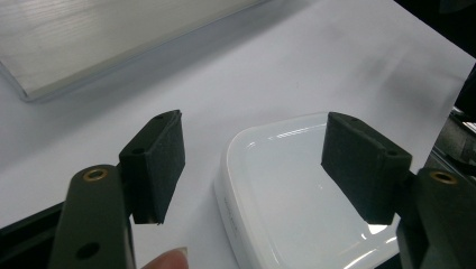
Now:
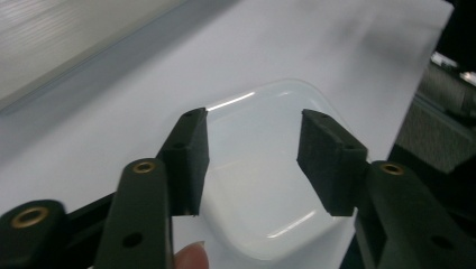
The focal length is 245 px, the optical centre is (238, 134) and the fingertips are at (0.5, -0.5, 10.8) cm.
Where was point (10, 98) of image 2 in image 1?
[49, 87]
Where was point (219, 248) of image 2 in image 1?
[229, 264]
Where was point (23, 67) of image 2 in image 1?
[66, 59]
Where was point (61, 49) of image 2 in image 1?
[103, 47]
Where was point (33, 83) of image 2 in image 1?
[73, 76]
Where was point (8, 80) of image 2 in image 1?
[50, 69]
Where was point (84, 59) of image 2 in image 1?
[123, 60]
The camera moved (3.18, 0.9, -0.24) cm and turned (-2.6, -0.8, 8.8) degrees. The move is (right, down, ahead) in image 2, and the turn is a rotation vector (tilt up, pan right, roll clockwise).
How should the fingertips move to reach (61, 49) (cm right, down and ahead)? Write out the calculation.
In image 1: (103, 47)
Lens distortion: small
Corrected for the turn = (103, 47) rotated by (2.6, 0.8, -8.8) degrees = (93, 57)
Shift in x = 93 - 61 = 32 px
Pixels from centre = 93 - 238 = -145 px
Depth = (focal length · move right - pixels from centre · move ahead) / shift = (245 · 3.18 - (-145) · (-0.24)) / 32 = (779.1 - 34.8) / 32 = 744.3 / 32 = 23.3 cm
Right of the camera ≈ -17.1 cm
Down from the camera ≈ -8.2 cm
From the fingertips = (right, down, depth) - fingertips = (-17.1, -8.2, 23.3) - (0.5, -0.5, 10.8) = (-17.6, -7.7, 12.5) cm
Would the fingertips close on that exact spot? no
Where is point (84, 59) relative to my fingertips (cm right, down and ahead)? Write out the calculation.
In image 1: (123, 60)
Lens distortion: small
Corrected for the turn = (123, 60) rotated by (2.6, 0.8, -8.8) degrees = (115, 67)
Shift in x = 115 - 84 = 31 px
Pixels from centre = 115 - 238 = -123 px
Depth = (focal length · move right - pixels from centre · move ahead) / shift = (245 · 3.18 - (-123) · (-0.24)) / 31 = (779.1 - 29.52) / 31 = 749.58 / 31 = 24.2 cm
Right of the camera = (x - centre x) · depth / focal length = (84 - 238) · 24.2 / 245 = -15.2 cm
Down from the camera = (y - centre y) · depth / focal length = (59 - 134) · 24.2 / 245 = -7.4 cm
From the fingertips = (right, down, depth) - fingertips = (-15.2, -7.4, 24.2) - (0.5, -0.5, 10.8) = (-15.7, -6.9, 13.4) cm
Would the fingertips close on that exact spot? no
